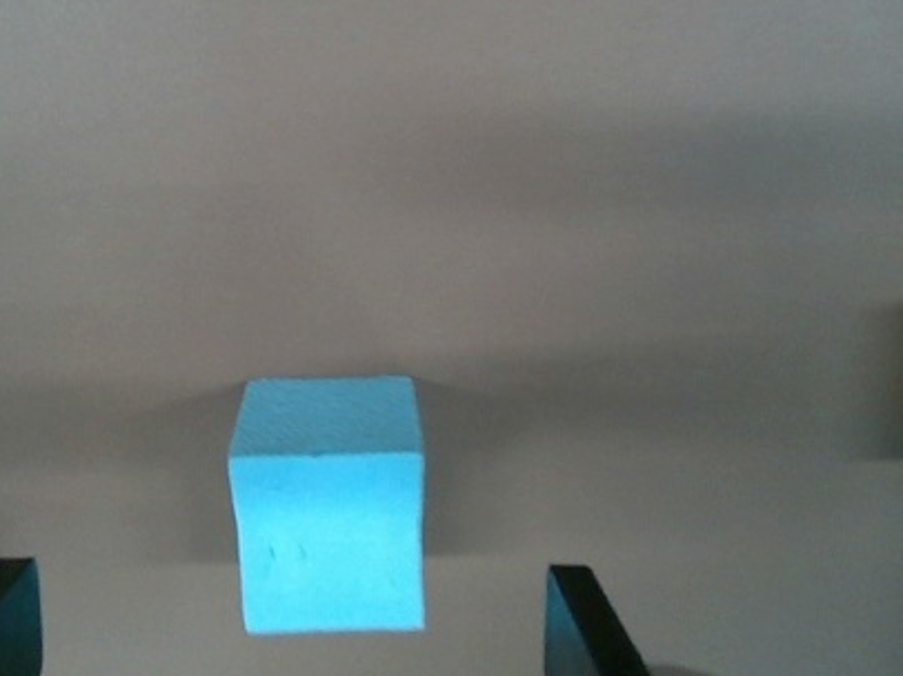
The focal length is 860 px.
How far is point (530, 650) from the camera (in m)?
0.35
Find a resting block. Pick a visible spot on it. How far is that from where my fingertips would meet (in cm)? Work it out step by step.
Where the fingertips would meet: at (300, 583), depth ≈ 16.4 cm
Resting block: at (330, 450), depth ≈ 26.1 cm
Ahead = object depth − fingertip depth = 26.1 − 16.4 = 9.7 cm
Right of the fingertips ≈ 0.3 cm
Down from the fingertips ≈ -0.5 cm
Straight-line distance = √(ahead² + right² + down²) = √(9.7² + 0.3² + (-0.5)²) = 9.7 cm
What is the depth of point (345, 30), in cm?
27.7
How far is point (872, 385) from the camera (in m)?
0.31
